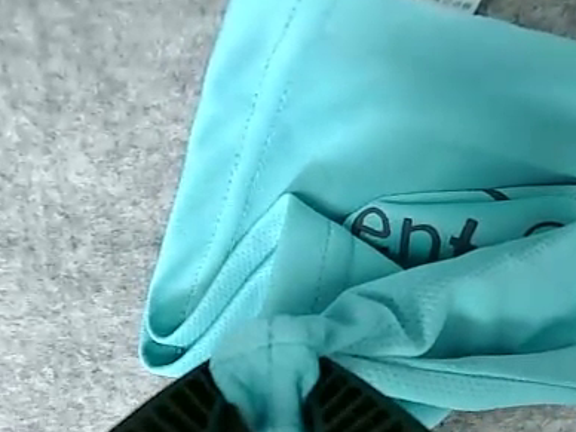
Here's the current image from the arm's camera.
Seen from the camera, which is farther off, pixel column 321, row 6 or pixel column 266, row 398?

pixel column 321, row 6

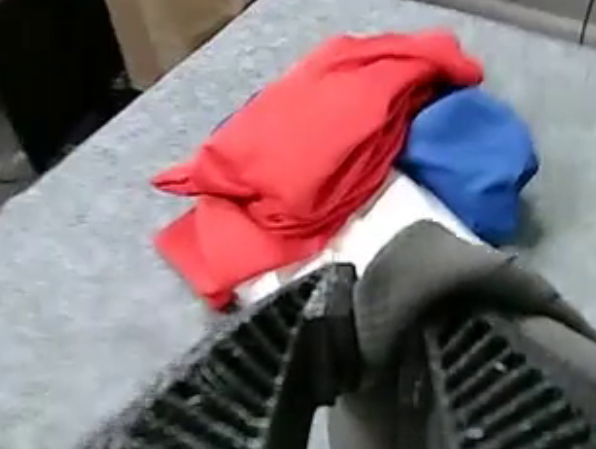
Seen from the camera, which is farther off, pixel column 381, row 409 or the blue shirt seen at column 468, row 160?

the blue shirt seen at column 468, row 160

